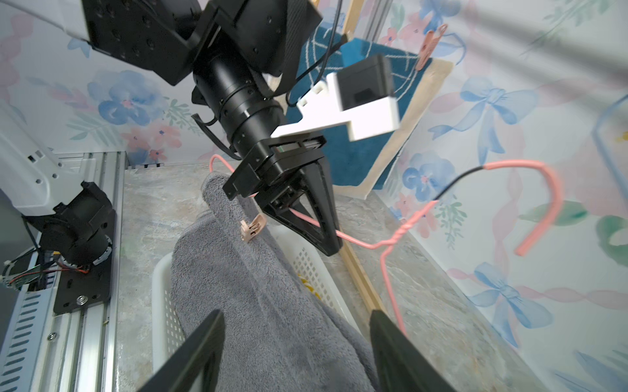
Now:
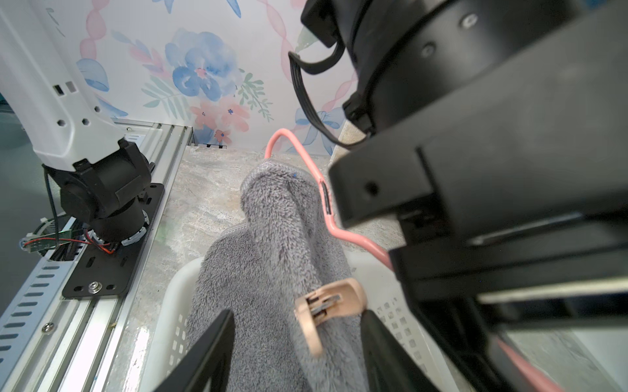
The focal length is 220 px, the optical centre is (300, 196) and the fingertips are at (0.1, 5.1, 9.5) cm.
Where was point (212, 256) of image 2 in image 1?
[179, 248]
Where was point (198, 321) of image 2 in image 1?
[178, 290]
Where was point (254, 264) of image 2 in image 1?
[209, 246]
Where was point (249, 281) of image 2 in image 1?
[207, 258]
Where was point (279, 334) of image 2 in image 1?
[233, 283]
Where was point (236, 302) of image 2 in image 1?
[201, 271]
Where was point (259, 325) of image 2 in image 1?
[219, 281]
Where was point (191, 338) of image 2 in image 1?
[175, 301]
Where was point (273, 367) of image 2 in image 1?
[231, 298]
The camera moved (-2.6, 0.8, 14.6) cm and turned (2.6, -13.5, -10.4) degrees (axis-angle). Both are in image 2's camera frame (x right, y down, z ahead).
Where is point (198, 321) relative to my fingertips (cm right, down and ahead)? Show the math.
In image 1: (178, 290)
Lens distortion: small
Corrected for the turn = (178, 290) rotated by (-2.6, 13.5, 10.4) degrees = (223, 274)
Parallax in y = 274 − 321 = -47 px
Pixels from centre = 274 − 196 = 78 px
Depth = (focal length × move down − pixels from centre × move ahead) / parallax = (220 × 0.8 − 78 × 14.6) / (-47) = (176 − 1138.8) / (-47) = -962.8 / (-47) = 20.5 cm
Right of the camera ≈ -9.5 cm
Down from the camera ≈ 10.9 cm
Offset = (right, down, depth) − fingertips = (-9.5, 10.9, 20.5) − (0.1, 5.1, 9.5) = (-9.6, 5.8, 11.0) cm
Between the fingers? no
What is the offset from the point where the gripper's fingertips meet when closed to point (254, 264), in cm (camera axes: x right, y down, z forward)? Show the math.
In image 1: (209, 246)
Lens distortion: small
Corrected for the turn = (209, 246) rotated by (-2.6, 13.5, 10.4) degrees = (257, 241)
Parallax in y = 241 − 264 = -23 px
Pixels from centre = 241 − 196 = 45 px
Depth = (focal length × move down − pixels from centre × move ahead) / parallax = (220 × 0.8 − 45 × 14.6) / (-23) = (176 − 657) / (-23) = -481 / (-23) = 20.9 cm
Right of the camera ≈ -4.4 cm
Down from the camera ≈ 6.1 cm
Offset = (right, down, depth) − fingertips = (-4.4, 6.1, 20.9) − (0.1, 5.1, 9.5) = (-4.5, 1.0, 11.4) cm
Between the fingers? no
